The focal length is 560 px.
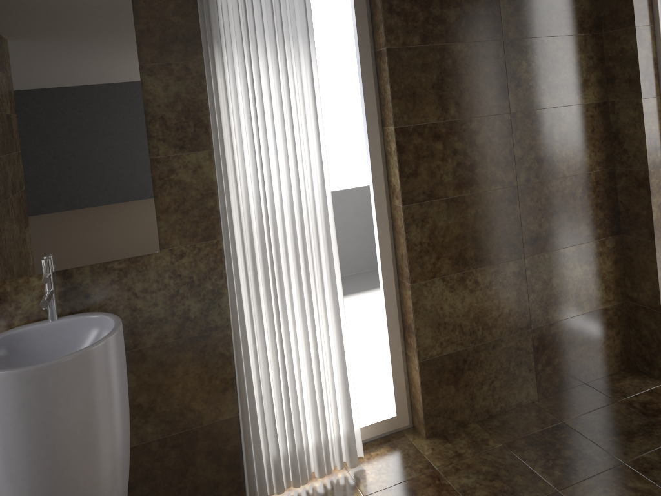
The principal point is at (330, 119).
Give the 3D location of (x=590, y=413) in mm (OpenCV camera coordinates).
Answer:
(1211, 1370, 2601)

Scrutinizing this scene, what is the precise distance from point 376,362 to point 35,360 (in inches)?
81.4

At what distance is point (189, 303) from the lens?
7.15 ft

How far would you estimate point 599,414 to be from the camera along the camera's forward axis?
2.59 metres

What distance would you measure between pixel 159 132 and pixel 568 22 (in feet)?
6.81

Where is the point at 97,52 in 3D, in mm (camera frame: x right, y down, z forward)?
(-865, -248, 2069)

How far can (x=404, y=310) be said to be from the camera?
260cm

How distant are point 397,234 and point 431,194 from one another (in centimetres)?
24

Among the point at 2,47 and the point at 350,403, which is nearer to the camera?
the point at 2,47

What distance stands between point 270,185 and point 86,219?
2.28 ft

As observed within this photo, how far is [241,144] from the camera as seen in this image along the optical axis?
2215 mm

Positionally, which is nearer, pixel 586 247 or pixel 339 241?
pixel 586 247

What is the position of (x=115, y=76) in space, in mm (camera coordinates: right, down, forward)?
(-804, -161, 2089)

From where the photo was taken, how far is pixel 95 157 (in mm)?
2060

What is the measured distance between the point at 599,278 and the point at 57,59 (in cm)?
276

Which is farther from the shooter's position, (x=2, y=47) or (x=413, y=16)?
(x=413, y=16)

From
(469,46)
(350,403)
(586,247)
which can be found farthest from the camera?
(586,247)

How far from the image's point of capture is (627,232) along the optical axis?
2.92 metres

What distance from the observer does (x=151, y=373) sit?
6.98 ft

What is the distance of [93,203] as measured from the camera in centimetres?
206

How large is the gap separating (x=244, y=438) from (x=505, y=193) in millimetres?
1574

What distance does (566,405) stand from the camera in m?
2.69

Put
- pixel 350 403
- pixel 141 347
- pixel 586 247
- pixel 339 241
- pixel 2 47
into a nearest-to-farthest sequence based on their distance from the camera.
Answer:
pixel 2 47
pixel 141 347
pixel 350 403
pixel 586 247
pixel 339 241
